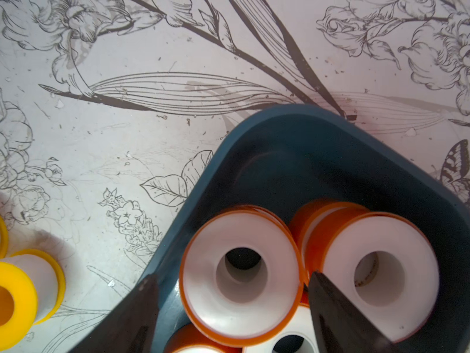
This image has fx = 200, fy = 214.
Image up/down needed from the tool axis for the roll at (239,304) ... down
the roll at (239,304) along-axis offset from the jaw tips (cm) ... 1
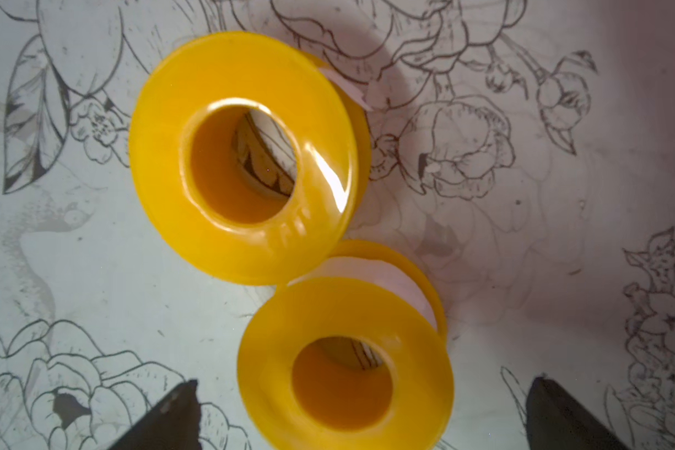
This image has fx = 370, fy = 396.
Image up/down needed from the tool axis for the yellow-capped roll at (356,421) ... down
the topmost yellow-flanged roll at (253,237) along-axis offset from the jaw tips (cm) ... 2
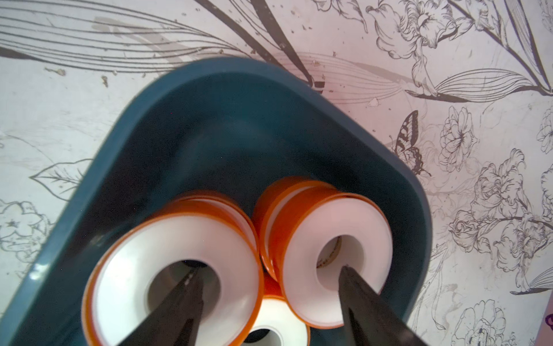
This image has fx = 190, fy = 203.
Image up/down needed from the tool axis for the roll at (189,232) ... up
